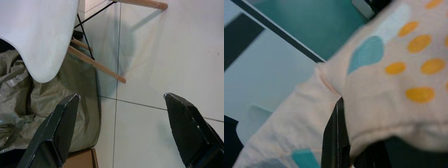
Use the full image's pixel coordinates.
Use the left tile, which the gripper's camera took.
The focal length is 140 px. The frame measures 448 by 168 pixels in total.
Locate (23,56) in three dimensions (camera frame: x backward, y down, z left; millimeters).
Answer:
(-491, -93, 316)

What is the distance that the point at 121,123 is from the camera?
0.745m

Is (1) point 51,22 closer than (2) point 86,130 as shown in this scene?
Yes

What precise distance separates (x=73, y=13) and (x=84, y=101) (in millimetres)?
516

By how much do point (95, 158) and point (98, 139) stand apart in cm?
11.8

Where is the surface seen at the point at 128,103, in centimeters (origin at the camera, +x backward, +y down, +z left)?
(-71.1, 10.0, -7.6)

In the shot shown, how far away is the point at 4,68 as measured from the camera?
579mm

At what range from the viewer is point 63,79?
0.681m

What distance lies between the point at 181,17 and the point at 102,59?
47.1 centimetres

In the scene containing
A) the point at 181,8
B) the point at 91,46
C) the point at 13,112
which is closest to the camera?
the point at 181,8

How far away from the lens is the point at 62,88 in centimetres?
67.3

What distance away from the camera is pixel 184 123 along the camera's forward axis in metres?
0.083

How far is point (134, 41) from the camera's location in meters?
0.695

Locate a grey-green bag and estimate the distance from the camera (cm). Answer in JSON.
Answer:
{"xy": [38, 115], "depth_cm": 68.0}

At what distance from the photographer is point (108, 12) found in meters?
0.821

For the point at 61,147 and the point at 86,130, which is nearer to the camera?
the point at 61,147

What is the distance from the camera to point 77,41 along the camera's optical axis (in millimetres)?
775
